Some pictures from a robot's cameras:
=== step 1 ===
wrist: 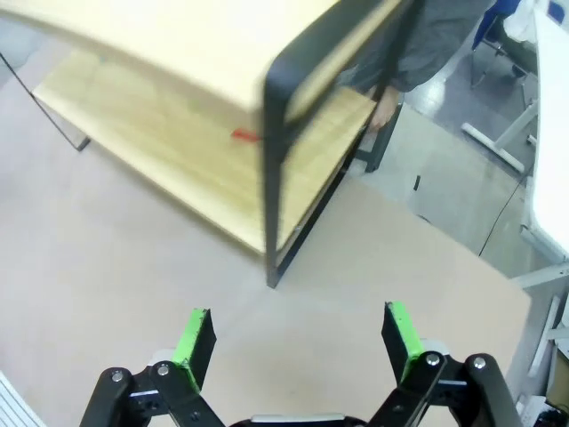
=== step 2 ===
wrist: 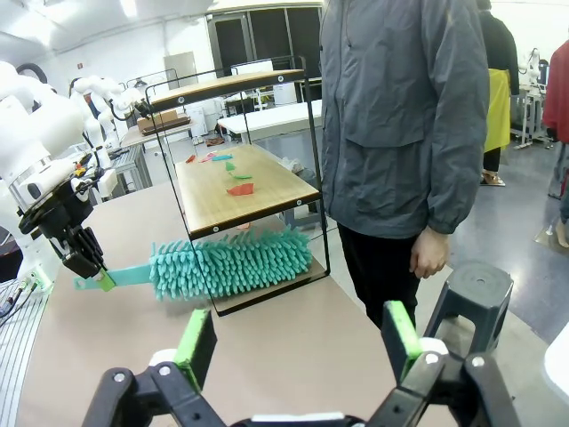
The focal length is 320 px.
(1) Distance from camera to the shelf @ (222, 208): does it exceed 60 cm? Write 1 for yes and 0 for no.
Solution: 0
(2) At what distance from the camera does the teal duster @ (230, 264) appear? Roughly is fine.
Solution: 52 cm
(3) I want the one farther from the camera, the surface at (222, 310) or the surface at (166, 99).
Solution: the surface at (222, 310)
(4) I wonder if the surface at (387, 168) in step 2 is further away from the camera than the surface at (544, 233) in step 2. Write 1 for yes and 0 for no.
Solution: 0
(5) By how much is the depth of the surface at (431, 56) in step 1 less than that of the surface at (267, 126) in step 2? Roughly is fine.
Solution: 141 cm
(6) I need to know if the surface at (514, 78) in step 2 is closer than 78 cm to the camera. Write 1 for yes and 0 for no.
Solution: 0
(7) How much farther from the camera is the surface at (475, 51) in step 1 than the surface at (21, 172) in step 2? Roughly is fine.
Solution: 154 cm
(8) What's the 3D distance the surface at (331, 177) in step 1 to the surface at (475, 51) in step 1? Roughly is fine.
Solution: 244 cm
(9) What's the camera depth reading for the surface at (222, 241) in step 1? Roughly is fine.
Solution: 43 cm
